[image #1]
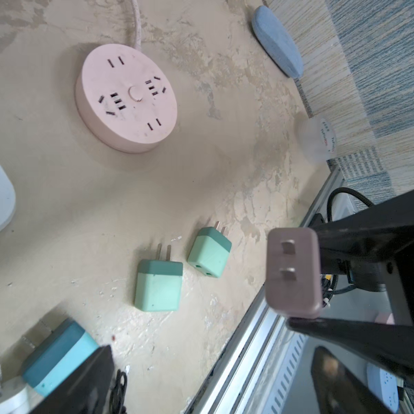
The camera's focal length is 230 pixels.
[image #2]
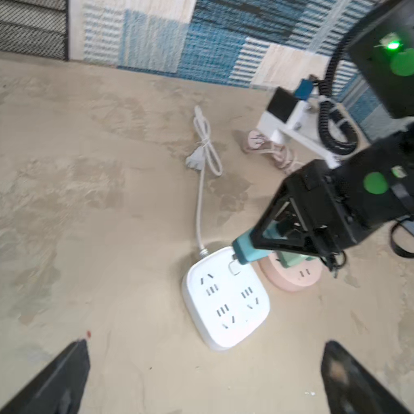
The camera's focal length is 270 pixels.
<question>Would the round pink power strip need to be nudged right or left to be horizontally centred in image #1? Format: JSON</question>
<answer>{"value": "right"}</answer>
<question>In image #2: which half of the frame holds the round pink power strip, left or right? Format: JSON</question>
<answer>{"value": "right"}</answer>
